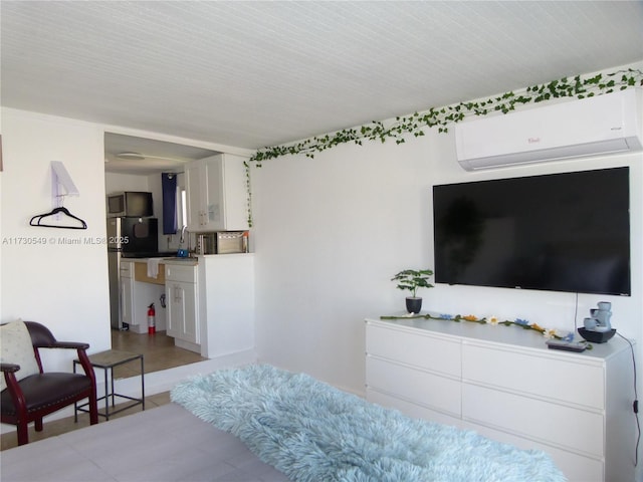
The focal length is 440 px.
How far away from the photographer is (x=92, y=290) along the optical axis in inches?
145

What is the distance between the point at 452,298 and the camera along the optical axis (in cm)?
323

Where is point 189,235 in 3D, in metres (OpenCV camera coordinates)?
(-1.81, -0.08, 6.04)

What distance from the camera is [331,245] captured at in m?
4.10

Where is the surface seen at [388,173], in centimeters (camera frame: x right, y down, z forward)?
(55, -56, 361)

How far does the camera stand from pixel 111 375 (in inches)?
141

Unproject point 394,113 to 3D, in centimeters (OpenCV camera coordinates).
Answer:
(57, -100, 346)

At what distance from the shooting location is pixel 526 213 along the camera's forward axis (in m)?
2.75

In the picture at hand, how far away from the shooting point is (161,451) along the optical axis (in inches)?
64.2

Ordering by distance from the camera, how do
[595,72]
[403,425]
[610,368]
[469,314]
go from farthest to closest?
1. [469,314]
2. [595,72]
3. [610,368]
4. [403,425]

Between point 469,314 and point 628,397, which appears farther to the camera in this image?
point 469,314

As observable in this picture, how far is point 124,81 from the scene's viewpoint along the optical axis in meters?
2.69

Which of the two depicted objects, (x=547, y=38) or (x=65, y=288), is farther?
(x=65, y=288)

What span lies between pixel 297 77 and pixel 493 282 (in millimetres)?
1815

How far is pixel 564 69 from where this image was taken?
2.56 m

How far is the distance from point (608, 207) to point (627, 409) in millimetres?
1095

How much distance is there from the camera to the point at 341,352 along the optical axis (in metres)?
4.01

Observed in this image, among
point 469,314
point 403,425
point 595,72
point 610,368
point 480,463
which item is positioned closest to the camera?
point 480,463

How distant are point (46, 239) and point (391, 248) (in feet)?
8.88

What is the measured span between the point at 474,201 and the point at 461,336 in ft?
3.06

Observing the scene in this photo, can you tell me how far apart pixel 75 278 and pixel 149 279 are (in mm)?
2054

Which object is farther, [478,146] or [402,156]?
[402,156]

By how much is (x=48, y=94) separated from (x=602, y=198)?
3.48m
